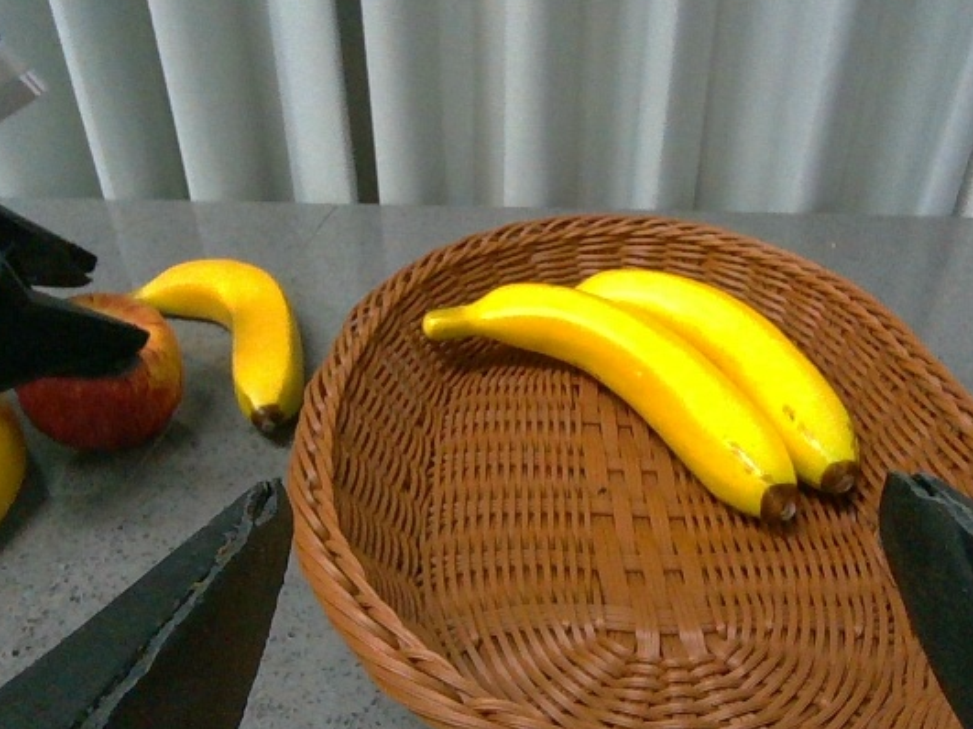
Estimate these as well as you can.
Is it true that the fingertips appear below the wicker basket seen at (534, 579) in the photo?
no
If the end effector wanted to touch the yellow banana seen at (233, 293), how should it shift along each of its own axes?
left: 167 mm, down: 124 mm and forward: 301 mm
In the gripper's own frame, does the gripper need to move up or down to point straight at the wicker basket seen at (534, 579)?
down
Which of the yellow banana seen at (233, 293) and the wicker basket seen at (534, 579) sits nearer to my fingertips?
the wicker basket
